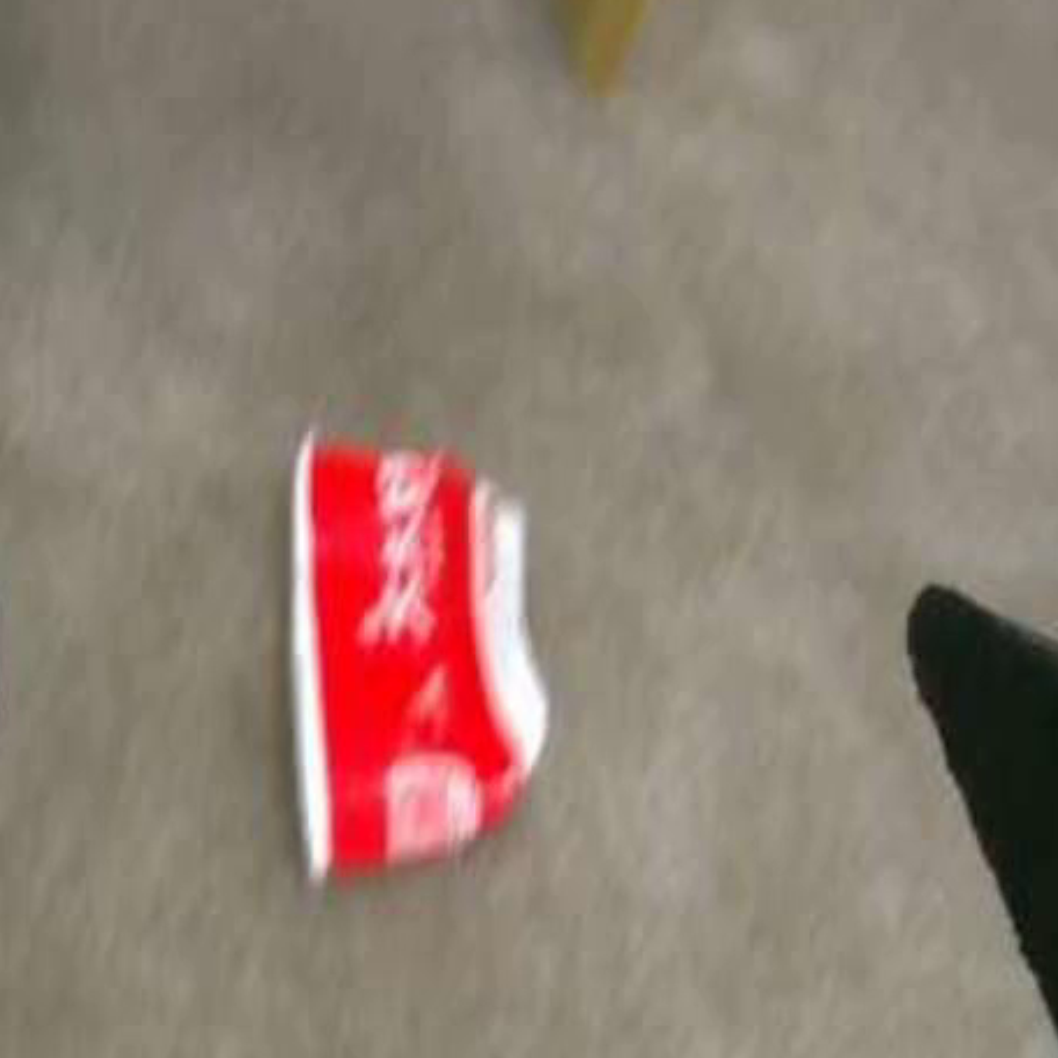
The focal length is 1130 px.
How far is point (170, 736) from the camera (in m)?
0.517
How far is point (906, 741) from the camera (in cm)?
63.0
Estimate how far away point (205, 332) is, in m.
0.633
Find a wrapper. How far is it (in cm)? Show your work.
Position in the image: (411, 694)
Opposite edges: (290, 661), (531, 649)
Apparent size = √((531 − 290)² + (661 − 649)²) = 241 px
Actual size ≈ 11.0 cm
Distance from the camera = focal length × actual size / apparent size = 1130 × 11.0 / 241 = 51.6 cm
